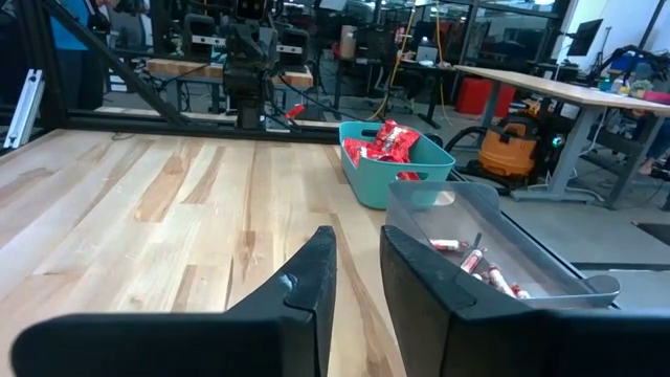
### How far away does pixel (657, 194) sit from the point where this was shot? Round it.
300 cm.

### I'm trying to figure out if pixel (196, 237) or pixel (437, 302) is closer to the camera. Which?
Pixel (437, 302).

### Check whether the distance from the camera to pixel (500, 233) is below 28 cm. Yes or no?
No.

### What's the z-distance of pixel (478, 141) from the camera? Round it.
352 cm.

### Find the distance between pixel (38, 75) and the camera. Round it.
59 cm.

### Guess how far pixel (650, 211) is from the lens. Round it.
280 cm.

